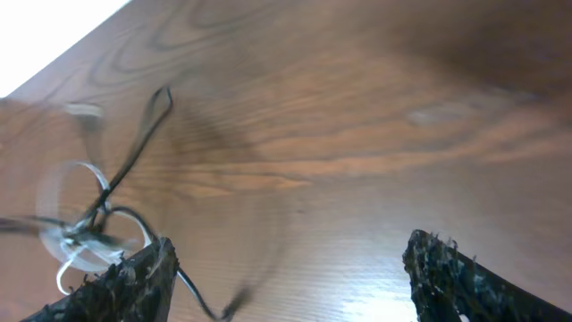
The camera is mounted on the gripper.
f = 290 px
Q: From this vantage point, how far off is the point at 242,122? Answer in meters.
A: 0.344 meters.
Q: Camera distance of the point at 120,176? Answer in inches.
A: Around 18.7 inches.
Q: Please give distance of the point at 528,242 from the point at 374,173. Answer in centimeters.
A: approx 11.5 centimeters
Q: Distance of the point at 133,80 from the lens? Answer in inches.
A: Its depth is about 18.7 inches.
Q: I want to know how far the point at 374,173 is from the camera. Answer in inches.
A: 10.2 inches.
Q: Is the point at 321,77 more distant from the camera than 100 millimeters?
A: Yes.
